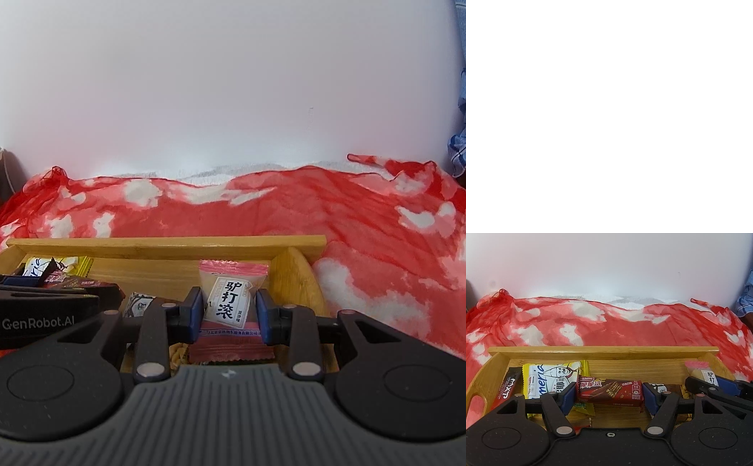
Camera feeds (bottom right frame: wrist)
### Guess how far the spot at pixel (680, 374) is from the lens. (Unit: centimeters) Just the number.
20.0

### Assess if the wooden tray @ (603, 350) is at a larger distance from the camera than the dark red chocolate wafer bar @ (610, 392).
Yes.

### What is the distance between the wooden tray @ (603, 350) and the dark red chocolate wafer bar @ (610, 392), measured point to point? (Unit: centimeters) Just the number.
8.3

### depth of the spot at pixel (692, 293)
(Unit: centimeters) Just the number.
40.2

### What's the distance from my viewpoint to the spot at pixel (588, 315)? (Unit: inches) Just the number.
12.1

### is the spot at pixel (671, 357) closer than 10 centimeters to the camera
No.

